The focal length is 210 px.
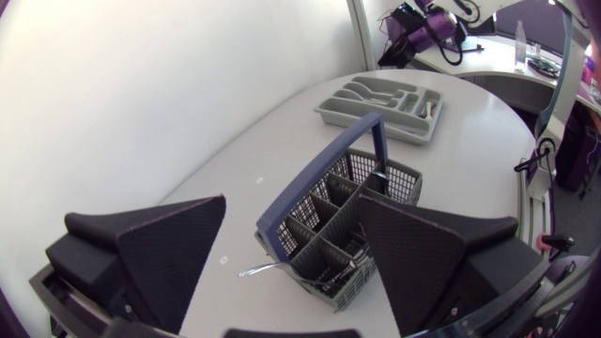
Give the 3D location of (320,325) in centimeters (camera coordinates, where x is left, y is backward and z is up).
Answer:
(-4.4, -24.6, -26.4)

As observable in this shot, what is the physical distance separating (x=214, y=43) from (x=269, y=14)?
11.33 inches

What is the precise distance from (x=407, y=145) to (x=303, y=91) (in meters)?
0.629

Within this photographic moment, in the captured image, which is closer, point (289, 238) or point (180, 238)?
point (180, 238)

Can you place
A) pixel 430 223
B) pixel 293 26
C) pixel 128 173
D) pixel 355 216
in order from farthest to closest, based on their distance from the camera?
pixel 293 26
pixel 128 173
pixel 355 216
pixel 430 223

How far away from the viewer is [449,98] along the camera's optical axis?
57.9 cm

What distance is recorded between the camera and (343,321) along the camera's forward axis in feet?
0.790

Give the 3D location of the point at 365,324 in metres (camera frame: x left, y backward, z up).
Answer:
(-0.110, -0.226, -0.254)

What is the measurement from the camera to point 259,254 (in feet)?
1.255

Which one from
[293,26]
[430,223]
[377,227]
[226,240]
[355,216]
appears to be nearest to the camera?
[430,223]

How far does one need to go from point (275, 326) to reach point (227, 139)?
64.7 cm

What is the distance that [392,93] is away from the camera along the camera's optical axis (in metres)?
0.682

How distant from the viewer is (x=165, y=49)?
1.713 feet

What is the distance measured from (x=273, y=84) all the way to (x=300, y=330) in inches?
33.15

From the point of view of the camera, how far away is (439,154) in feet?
1.394

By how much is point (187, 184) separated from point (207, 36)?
0.509 m

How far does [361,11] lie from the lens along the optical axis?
0.767 meters

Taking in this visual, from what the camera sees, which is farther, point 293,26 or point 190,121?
point 293,26

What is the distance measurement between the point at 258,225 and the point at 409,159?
409 mm

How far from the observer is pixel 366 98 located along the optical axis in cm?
71.4

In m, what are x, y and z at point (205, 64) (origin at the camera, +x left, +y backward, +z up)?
(0.292, -0.633, 0.301)

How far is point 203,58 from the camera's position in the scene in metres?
0.622

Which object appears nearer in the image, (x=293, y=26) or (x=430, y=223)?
(x=430, y=223)
